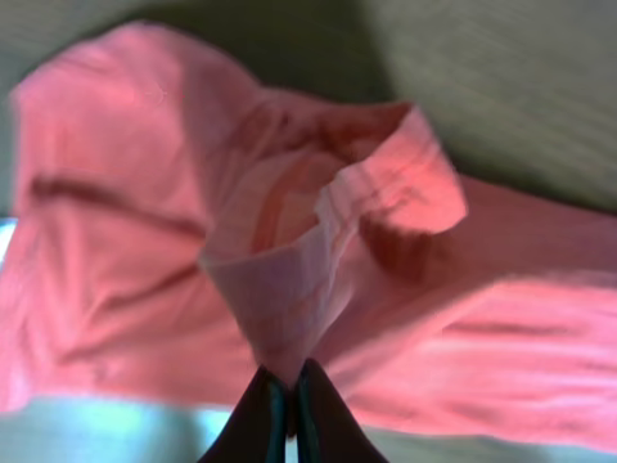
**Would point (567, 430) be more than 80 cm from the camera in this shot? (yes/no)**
no

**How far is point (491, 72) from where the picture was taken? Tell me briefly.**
31.2 cm.

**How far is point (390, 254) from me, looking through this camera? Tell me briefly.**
Maybe 31.2 cm.

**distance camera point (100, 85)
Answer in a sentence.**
Point (100, 85) sits about 24.3 cm away.

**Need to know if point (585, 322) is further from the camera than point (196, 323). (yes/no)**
yes

